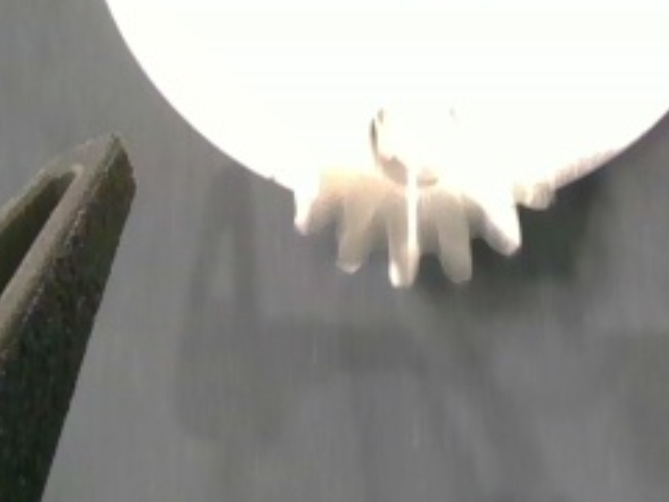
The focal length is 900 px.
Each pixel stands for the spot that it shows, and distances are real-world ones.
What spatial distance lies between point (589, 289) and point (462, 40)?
0.060 m

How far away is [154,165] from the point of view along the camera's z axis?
7.63 inches

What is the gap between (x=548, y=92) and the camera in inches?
7.06

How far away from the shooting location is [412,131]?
18.2cm

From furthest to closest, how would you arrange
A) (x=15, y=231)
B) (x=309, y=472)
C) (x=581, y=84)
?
(x=309, y=472) → (x=581, y=84) → (x=15, y=231)

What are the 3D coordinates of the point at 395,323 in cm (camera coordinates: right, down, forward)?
(1.4, 1.5, 19.4)

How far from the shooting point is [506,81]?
7.07 inches

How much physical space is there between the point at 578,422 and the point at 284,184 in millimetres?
82

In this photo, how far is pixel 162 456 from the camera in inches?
7.96

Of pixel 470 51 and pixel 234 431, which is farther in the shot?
pixel 234 431

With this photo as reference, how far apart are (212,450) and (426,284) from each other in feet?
0.194

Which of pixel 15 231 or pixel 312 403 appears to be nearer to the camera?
pixel 15 231

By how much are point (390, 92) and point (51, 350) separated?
0.332 ft

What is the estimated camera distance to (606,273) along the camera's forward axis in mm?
189

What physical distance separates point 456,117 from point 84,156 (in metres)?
0.086

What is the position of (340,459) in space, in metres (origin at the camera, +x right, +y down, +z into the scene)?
(0.002, 0.045, 0.199)

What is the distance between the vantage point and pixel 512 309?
192 mm

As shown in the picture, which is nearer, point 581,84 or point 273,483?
point 581,84

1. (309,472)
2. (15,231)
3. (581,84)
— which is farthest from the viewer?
(309,472)

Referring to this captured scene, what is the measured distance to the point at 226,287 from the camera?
19.6 centimetres

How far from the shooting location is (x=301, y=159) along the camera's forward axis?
186mm

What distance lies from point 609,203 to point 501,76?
1.43 inches

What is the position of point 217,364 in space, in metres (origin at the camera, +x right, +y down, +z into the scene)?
(-0.024, 0.024, 0.199)
